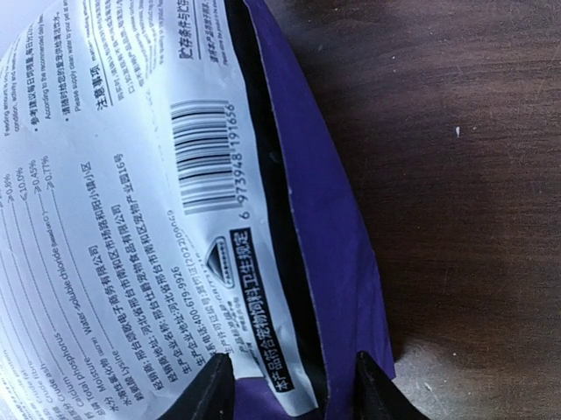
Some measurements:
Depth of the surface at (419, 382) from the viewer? About 11.7 cm.
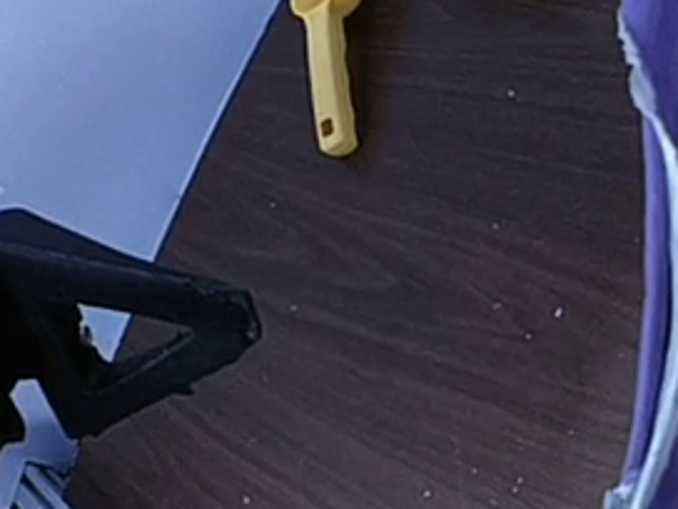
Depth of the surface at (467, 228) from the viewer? About 50.8 cm.
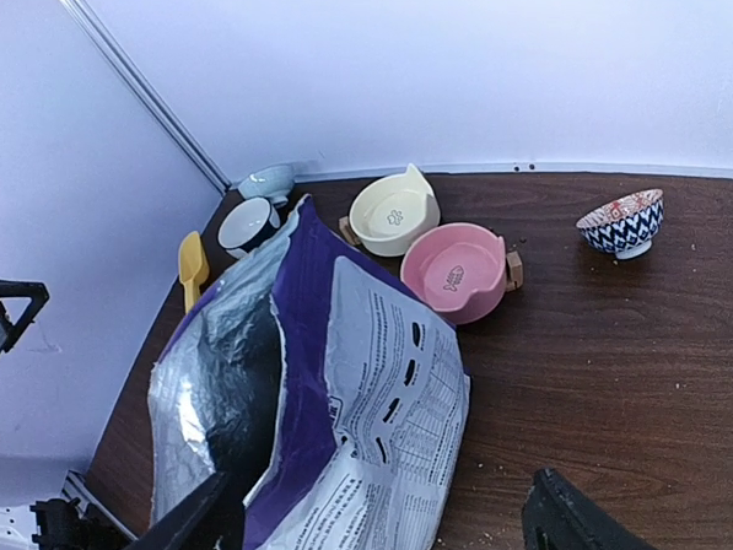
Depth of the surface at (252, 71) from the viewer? About 63.8 cm.
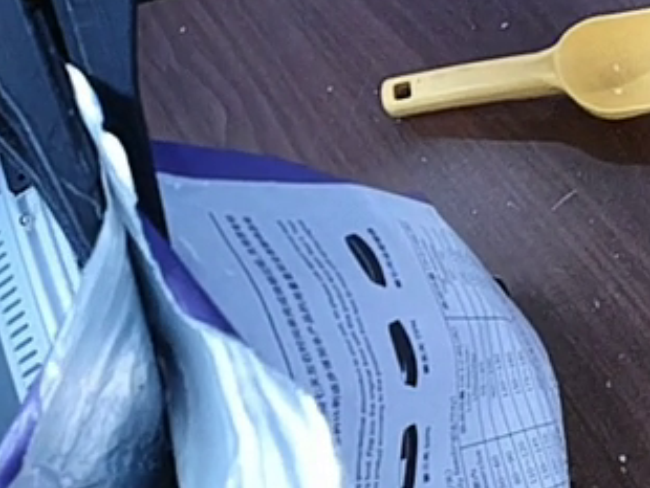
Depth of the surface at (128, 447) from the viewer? About 11.8 cm.
